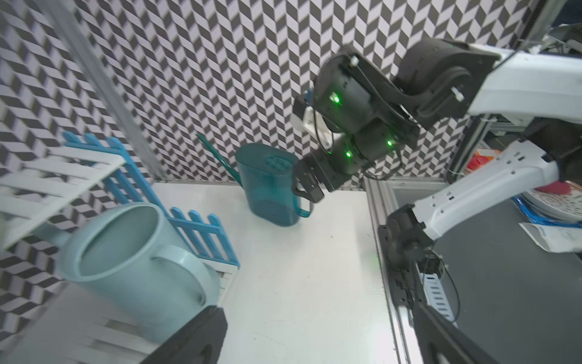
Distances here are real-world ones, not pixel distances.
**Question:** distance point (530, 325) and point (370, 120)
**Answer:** A straight line from point (530, 325) to point (370, 120) would be 51.3 centimeters long.

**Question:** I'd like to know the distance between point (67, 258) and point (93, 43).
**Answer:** The segment joining point (67, 258) and point (93, 43) has a length of 55.4 centimeters.

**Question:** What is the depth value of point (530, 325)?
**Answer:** From where the picture was taken, point (530, 325) is about 39.3 centimeters away.

